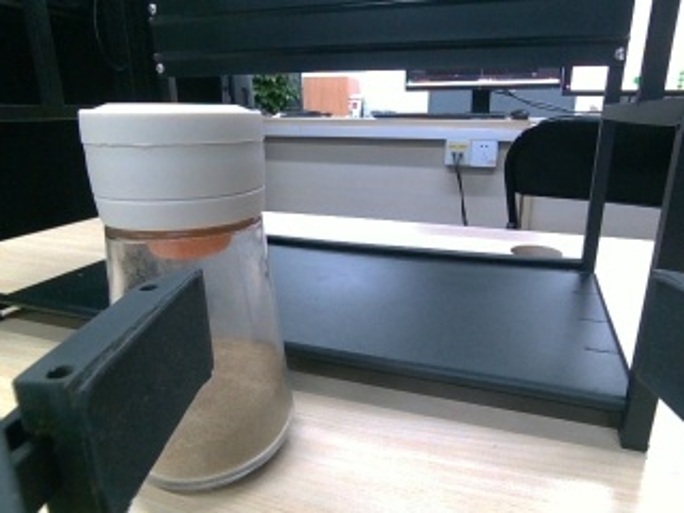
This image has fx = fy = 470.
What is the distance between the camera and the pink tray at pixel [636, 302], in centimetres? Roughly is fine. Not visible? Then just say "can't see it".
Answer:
can't see it
Is there a powder jar in this image?
Answer:
Yes
